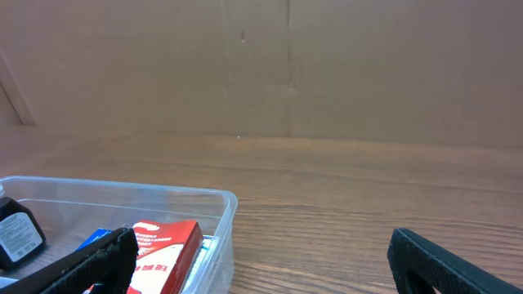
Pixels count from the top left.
How much lateral travel brings the tool tip in line with the container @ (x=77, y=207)? Answer in a sentence. That's 23.8 centimetres to the left.
What's the distance from my viewpoint to the container? Answer in a sentence. The depth is 34.2 centimetres.
